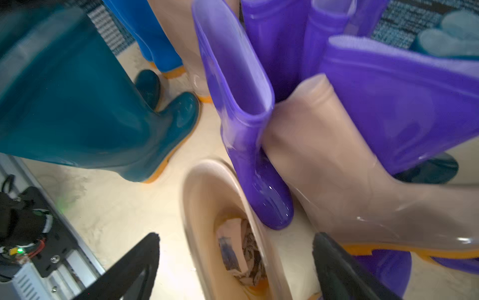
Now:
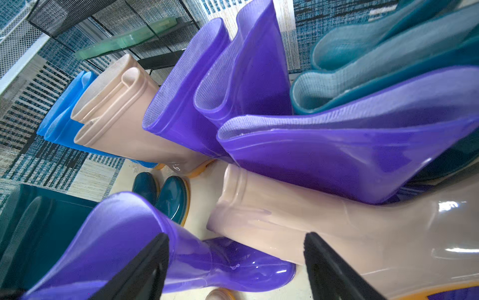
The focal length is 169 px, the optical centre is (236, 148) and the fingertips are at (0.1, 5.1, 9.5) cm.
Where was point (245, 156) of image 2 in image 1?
[341, 74]
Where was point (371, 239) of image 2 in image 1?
[373, 194]
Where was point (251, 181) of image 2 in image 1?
[332, 99]
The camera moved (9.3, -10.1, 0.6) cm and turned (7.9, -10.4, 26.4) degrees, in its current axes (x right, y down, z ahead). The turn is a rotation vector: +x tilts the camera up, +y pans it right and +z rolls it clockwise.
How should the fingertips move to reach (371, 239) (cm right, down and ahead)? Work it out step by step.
In image 1: (373, 194)
Lens distortion: small
Without the rotation = (373, 194) rotated by (-7.9, 10.4, -26.4) degrees = (451, 141)
Disparity in y = 141 − 239 = -98 px
Pixels from centre = 141 − 148 = -7 px
Depth = (focal length × move down − pixels from centre × move ahead) / disparity = (169 × (-10.1) − (-7) × 0.6) / (-98) = (-1706.9 − (-4.2)) / (-98) = -1702.7 / (-98) = 17.4 cm
Right of the camera ≈ 14.0 cm
Down from the camera ≈ 8.8 cm
From the fingertips = (right, down, depth) − fingertips = (14.0, 8.8, 17.4) − (0.1, 5.1, 9.5) = (13.9, 3.7, 7.9) cm
Would the fingertips close on that exact spot? no
